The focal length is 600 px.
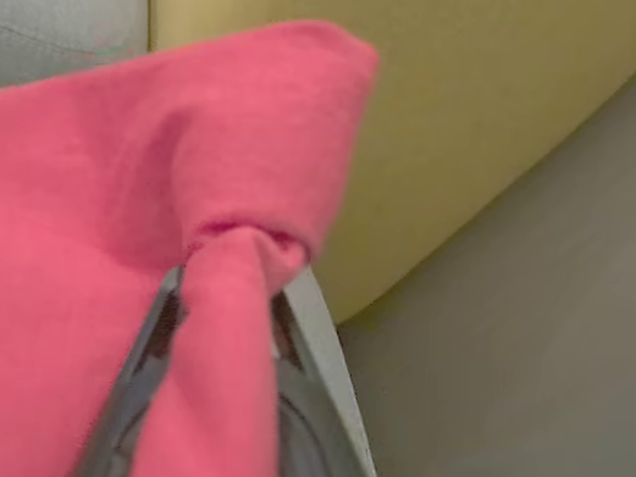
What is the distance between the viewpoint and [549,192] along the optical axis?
0.554m

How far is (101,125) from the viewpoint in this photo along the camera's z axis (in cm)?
11.0

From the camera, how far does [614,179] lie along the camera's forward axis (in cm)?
51.4

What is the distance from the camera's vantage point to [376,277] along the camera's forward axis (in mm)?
612

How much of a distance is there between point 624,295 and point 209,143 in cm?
46.4

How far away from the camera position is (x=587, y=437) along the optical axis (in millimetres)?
526

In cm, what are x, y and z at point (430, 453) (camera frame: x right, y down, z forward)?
(10.0, 19.7, 57.8)

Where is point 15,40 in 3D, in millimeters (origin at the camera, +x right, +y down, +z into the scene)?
(-220, -145, 407)

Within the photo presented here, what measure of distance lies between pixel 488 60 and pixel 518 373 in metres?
0.256

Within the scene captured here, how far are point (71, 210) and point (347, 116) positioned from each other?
0.175 ft

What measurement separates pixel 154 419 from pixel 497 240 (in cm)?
54.3

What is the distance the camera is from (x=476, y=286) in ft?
1.915

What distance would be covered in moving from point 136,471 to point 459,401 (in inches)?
21.12

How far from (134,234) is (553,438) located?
0.497 m

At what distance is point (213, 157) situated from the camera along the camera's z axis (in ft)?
0.289

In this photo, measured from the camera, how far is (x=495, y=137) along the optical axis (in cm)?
49.7

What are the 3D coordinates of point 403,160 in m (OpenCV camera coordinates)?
(0.066, -0.062, 0.497)

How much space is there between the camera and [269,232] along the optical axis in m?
0.086
